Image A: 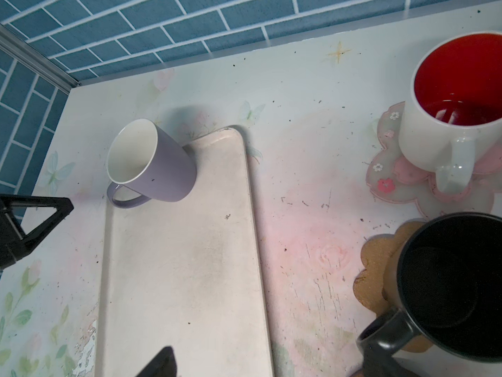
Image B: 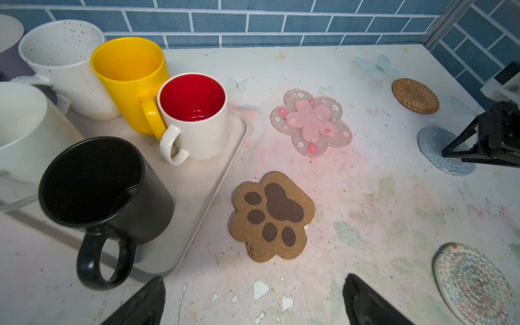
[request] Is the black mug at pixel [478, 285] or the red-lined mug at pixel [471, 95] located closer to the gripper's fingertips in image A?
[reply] the black mug
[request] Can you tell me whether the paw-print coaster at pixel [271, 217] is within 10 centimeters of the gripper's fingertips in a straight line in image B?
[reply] no
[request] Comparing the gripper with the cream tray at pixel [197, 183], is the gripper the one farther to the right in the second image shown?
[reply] yes
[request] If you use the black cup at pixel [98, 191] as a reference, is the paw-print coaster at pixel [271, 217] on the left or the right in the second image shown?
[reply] right
